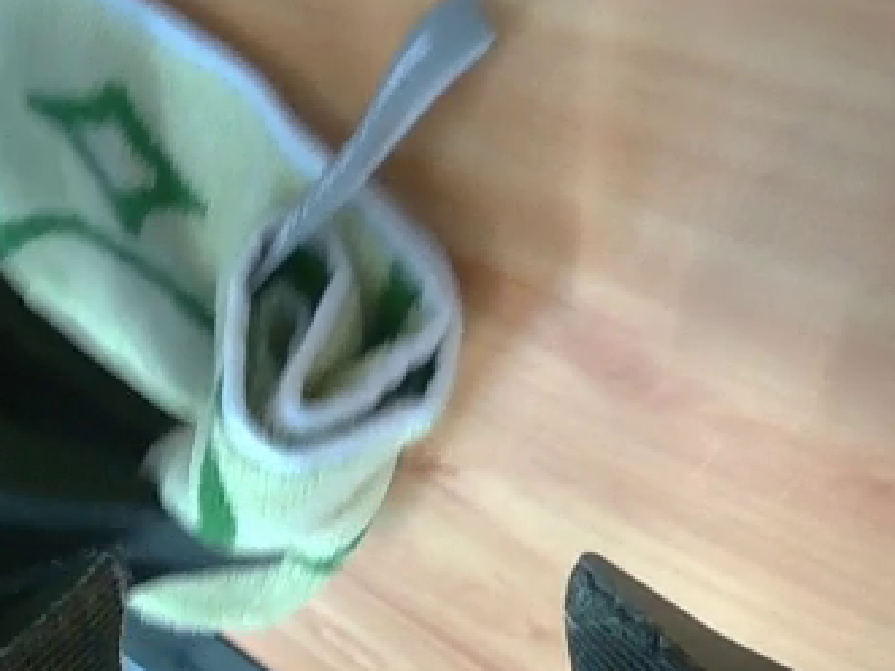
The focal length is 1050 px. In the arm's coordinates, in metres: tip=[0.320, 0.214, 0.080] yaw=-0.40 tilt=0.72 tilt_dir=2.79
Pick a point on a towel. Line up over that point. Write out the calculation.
Towel: pixel (44, 50)
Going straight down, the gripper lands at: (599, 330)
Error right in the picture: about -0.131 m
Error up in the picture: about 0.007 m
Picture right, in the arm's axes = (cos(yaw), sin(yaw)) = (cos(-0.40), sin(-0.40)) = (0.921, -0.389)
Picture up, in the arm's axes = (-sin(yaw), cos(yaw)) = (0.389, 0.921)
Move = error right * picture right + error up * picture up = -0.131 * (0.921, -0.389) + 0.007 * (0.389, 0.921) = (-0.118, 0.057) m
Goal = tip + move = (0.320, 0.214) + (-0.118, 0.057) = (0.202, 0.271) m
Length of the move = sqrt((-0.118)^2 + 0.057^2) = 0.131 m
Lined up already (within 0.02 m)? 0.131 >= 0.02, so no
